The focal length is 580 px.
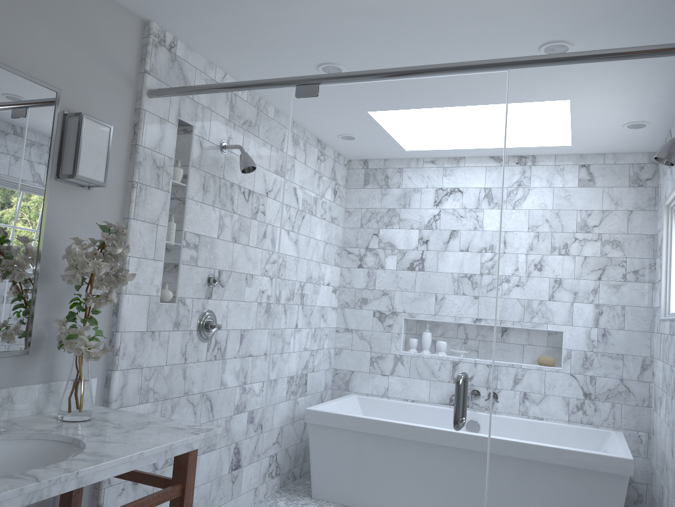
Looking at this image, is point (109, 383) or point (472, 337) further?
point (472, 337)

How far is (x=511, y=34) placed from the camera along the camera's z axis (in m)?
2.47

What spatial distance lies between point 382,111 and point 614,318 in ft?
11.2

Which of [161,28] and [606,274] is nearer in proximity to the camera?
[161,28]

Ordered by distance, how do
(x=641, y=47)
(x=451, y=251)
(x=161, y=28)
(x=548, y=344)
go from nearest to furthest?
1. (x=641, y=47)
2. (x=161, y=28)
3. (x=548, y=344)
4. (x=451, y=251)

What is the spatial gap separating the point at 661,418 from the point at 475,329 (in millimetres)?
1818

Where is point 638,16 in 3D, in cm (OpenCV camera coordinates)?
(116, -91, 225)

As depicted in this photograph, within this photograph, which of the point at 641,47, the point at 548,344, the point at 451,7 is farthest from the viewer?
the point at 548,344

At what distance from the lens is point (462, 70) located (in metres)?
2.05

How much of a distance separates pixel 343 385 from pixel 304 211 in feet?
6.44

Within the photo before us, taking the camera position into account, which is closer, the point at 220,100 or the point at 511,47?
the point at 511,47

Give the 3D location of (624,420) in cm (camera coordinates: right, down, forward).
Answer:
(266, 154, 542)

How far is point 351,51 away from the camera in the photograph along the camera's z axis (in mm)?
2758

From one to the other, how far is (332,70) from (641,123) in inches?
183

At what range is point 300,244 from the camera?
6.37 metres

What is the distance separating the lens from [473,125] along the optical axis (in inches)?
277

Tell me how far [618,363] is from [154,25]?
511cm

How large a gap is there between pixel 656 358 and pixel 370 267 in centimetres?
299

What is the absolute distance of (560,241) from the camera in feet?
20.8

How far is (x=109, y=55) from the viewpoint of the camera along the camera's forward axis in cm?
243

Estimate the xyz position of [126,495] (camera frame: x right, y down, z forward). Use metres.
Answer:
(-1.65, 1.90, 4.59)

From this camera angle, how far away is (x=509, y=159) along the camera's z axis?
6917 mm

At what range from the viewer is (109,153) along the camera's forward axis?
232cm
